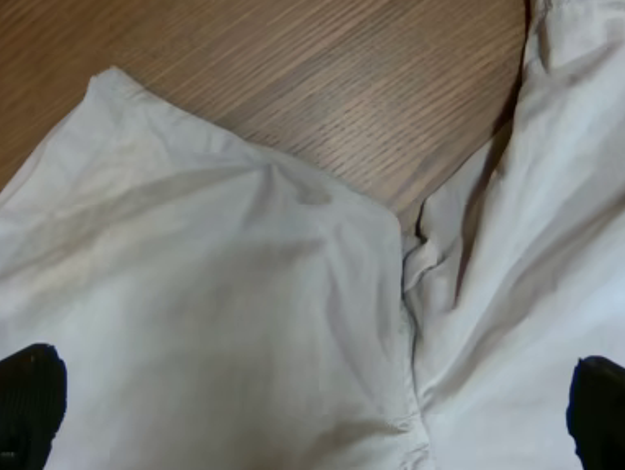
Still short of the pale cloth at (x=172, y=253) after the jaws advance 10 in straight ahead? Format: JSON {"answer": false}
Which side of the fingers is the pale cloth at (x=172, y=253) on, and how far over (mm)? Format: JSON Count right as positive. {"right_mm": -93}
